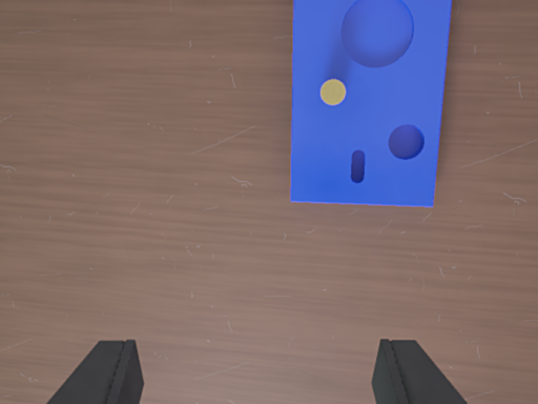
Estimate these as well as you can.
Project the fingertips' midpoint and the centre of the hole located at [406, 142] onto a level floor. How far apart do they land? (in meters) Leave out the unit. 0.072
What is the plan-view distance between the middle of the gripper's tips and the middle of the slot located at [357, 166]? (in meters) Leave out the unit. 0.044
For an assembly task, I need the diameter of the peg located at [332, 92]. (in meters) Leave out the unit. 0.012
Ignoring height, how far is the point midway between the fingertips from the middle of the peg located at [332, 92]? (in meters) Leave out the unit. 0.072
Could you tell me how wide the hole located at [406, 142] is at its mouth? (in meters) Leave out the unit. 0.019
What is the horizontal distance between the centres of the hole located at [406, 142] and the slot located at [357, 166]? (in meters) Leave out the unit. 0.028
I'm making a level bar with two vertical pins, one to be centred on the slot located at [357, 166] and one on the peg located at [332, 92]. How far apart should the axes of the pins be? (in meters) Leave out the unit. 0.042
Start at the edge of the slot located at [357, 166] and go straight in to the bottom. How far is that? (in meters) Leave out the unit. 0.010
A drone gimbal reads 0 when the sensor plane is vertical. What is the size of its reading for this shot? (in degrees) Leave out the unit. 74
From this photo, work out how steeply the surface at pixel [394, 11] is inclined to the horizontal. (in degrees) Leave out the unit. 0
